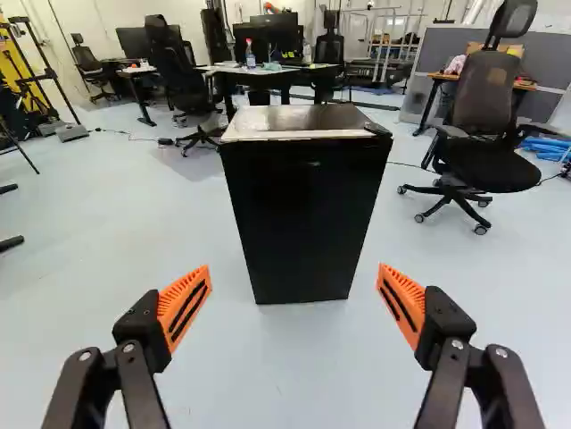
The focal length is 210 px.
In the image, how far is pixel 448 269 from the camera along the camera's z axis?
3.986 ft

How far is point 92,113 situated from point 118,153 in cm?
308.1

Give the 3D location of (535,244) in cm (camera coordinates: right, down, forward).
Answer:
(160.1, 13.8, 136.4)

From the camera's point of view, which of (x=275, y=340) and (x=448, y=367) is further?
(x=275, y=340)

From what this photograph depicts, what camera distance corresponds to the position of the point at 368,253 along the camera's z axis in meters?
1.317

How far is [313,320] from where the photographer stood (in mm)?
1001

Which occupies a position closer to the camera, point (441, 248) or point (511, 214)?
point (441, 248)

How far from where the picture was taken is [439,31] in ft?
8.328

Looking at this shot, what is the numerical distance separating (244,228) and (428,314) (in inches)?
26.32

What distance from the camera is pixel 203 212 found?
5.487ft

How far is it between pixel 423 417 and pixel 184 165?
2686 millimetres

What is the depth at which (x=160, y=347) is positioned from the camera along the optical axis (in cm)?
11.5

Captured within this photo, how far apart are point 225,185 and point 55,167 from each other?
7.342 feet

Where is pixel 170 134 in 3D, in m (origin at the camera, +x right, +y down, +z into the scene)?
(-1.886, -1.359, 3.229)

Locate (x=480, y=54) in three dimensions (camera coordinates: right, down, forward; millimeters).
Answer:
(1091, -988, 1197)

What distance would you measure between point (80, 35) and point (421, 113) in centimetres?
663.2

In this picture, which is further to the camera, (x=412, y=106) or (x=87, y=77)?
(x=87, y=77)

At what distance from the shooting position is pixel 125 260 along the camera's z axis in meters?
1.300

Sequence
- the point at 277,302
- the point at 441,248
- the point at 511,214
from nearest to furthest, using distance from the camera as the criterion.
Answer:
the point at 277,302
the point at 441,248
the point at 511,214

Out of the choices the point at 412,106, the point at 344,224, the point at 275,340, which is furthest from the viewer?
the point at 412,106

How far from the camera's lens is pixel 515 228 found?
148.2 cm

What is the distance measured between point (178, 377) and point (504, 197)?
2568mm

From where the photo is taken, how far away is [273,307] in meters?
1.048
